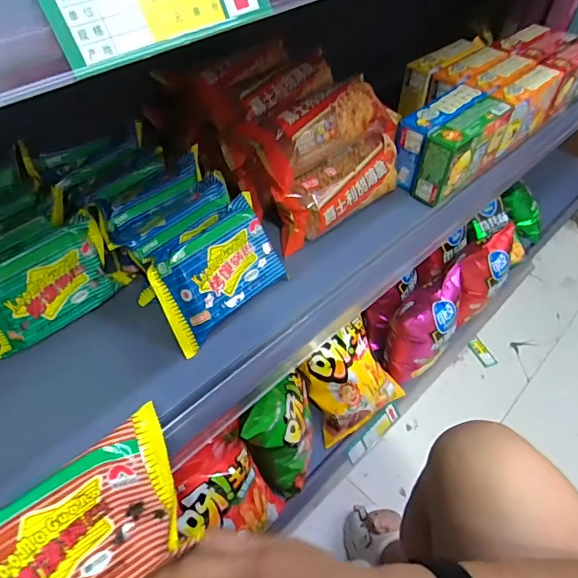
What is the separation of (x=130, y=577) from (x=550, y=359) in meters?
1.00

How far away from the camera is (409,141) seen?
587 millimetres

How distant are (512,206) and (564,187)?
11.41 inches

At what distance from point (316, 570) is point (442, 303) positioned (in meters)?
0.55

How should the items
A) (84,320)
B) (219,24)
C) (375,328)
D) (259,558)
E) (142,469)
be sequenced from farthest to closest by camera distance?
(375,328)
(84,320)
(142,469)
(259,558)
(219,24)

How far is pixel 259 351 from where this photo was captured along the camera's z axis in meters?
0.48

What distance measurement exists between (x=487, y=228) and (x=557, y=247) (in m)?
0.39

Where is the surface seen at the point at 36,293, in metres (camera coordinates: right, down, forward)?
(-0.238, 0.004, 0.433)

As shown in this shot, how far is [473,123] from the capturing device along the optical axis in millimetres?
571

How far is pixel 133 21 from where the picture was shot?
180 millimetres

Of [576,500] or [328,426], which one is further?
[328,426]

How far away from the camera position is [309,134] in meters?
0.50

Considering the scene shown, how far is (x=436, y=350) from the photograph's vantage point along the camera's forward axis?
0.76 metres

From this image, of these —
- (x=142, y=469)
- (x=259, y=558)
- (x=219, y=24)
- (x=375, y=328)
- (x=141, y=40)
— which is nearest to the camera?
(x=141, y=40)

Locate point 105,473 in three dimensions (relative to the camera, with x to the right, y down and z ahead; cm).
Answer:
(-11.5, 11.6, 28.7)

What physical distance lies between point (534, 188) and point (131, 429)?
1271 millimetres

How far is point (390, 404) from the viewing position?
82.0 cm

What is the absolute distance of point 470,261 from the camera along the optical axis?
787mm

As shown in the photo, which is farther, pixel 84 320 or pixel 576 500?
pixel 84 320

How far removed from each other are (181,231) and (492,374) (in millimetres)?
836

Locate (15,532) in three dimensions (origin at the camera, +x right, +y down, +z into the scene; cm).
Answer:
(-16.4, 14.6, 27.1)

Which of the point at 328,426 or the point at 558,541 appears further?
the point at 328,426

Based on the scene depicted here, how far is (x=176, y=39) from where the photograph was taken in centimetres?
19.2
